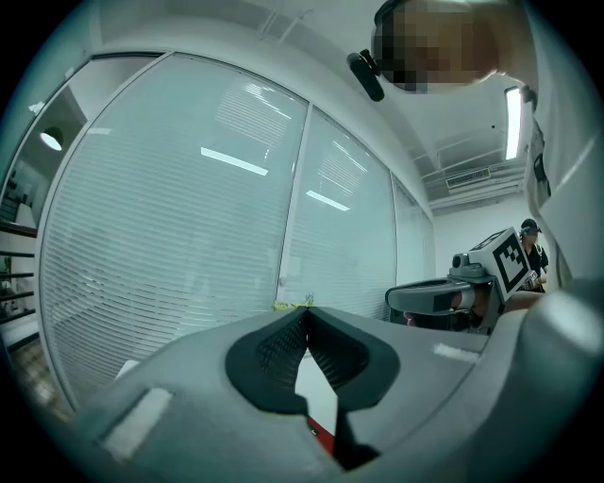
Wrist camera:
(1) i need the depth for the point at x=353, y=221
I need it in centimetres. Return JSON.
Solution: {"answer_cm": 86.2}
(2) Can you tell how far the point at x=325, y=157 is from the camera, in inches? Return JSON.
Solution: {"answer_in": 31.7}
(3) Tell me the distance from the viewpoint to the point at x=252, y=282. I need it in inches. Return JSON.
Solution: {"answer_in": 20.1}
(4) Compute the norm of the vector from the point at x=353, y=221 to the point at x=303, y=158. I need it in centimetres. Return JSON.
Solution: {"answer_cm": 47.5}
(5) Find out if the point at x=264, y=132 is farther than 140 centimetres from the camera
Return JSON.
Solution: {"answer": false}
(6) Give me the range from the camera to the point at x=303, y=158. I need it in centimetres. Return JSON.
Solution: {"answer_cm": 70.9}
